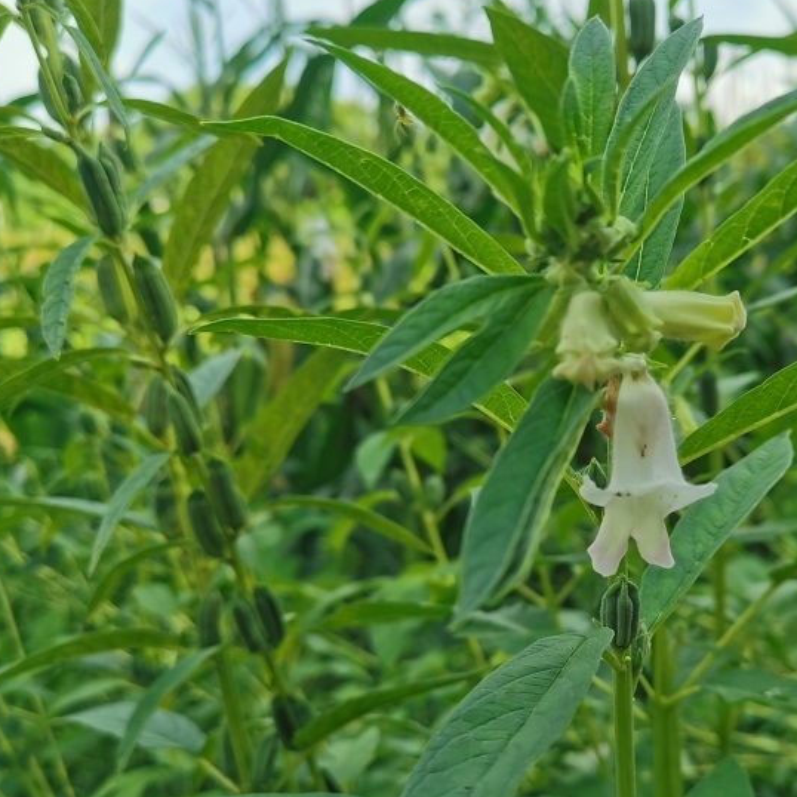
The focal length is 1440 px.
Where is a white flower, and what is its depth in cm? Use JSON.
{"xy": [639, 476], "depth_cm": 19.9}
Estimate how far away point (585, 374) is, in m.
0.183
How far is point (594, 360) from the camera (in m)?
0.183
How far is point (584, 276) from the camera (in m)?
0.200
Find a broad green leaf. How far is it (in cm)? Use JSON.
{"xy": [465, 779], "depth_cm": 18.6}
